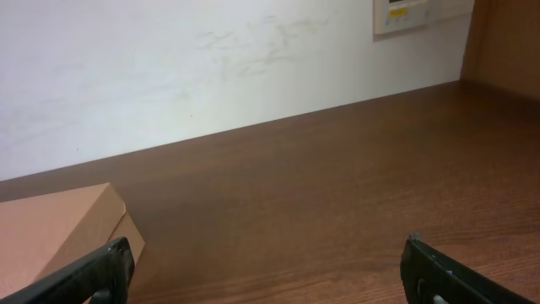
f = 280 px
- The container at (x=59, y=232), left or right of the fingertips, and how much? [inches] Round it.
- Left 7 in.
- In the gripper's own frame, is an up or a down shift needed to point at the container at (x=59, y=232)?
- Down.
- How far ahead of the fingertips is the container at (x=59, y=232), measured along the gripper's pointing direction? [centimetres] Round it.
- Approx. 11 cm.
